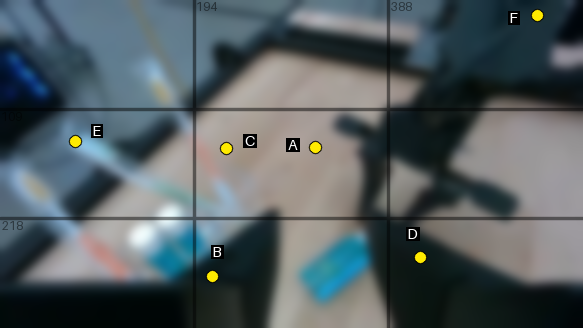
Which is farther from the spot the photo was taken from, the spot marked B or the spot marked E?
the spot marked E
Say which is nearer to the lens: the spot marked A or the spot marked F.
the spot marked F
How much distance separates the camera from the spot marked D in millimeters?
~69 millimetres
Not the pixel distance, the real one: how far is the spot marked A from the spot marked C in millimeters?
~131 millimetres
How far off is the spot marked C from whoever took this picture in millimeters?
~434 millimetres
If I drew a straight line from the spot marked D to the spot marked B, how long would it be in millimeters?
~47 millimetres
